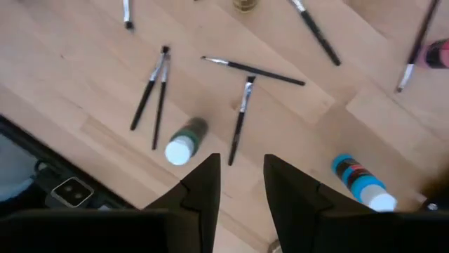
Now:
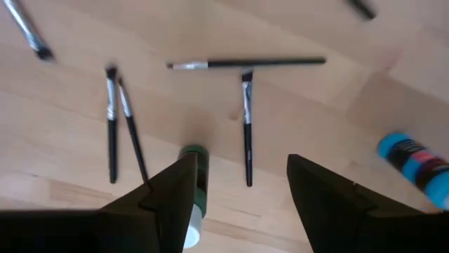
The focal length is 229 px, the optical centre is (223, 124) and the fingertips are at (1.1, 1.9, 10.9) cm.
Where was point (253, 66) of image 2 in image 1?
[257, 74]
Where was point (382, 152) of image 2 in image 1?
[334, 165]
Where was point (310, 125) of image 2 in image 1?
[286, 129]
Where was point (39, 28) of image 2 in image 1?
[133, 9]
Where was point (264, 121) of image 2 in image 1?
[254, 116]
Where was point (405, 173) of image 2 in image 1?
[343, 179]
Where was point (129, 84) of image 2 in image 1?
[172, 61]
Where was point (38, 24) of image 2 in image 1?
[134, 6]
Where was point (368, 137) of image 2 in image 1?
[325, 151]
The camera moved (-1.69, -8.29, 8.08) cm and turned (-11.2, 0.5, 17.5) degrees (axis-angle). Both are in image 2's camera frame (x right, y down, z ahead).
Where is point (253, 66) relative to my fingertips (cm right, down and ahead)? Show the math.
In image 1: (257, 74)
Lens distortion: small
Corrected for the turn = (257, 74) rotated by (11.2, -0.5, -17.5) degrees = (232, 17)
Parallax in y = 17 − 66 = -49 px
Pixels from centre = 17 − 124 = -107 px
Depth = (focal length × move down − pixels from centre × move ahead) / parallax = (229 × (-8.29) − (-107) × 8.08) / (-49) = (-1898.41 − (-864.56)) / (-49) = -1033.85 / (-49) = 21.1 cm
Right of the camera = (x − centre x) × depth / focal length = (253 − 223) × 21.1 / 229 = 2.8 cm
Down from the camera = (y − centre y) × depth / focal length = (66 − 124) × 21.1 / 229 = -5.3 cm
From the fingertips = (right, down, depth) − fingertips = (2.8, -5.3, 21.1) − (1.1, 1.9, 10.9) = (1.7, -7.2, 10.2) cm
Between the fingers? no
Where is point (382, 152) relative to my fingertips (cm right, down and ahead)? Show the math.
In image 1: (334, 165)
Lens distortion: small
Corrected for the turn = (334, 165) rotated by (11.2, -0.5, -17.5) degrees = (332, 86)
Parallax in y = 86 − 152 = -66 px
Pixels from centre = 86 − 124 = -38 px
Depth = (focal length × move down − pixels from centre × move ahead) / parallax = (229 × (-8.29) − (-38) × 8.08) / (-66) = (-1898.41 − (-307.04)) / (-66) = -1591.37 / (-66) = 24.1 cm
Right of the camera ≈ 16.9 cm
Down from the camera ≈ 2.9 cm
From the fingertips = (right, down, depth) − fingertips = (16.9, 2.9, 24.1) − (1.1, 1.9, 10.9) = (15.8, 1.0, 13.2) cm
Between the fingers? no
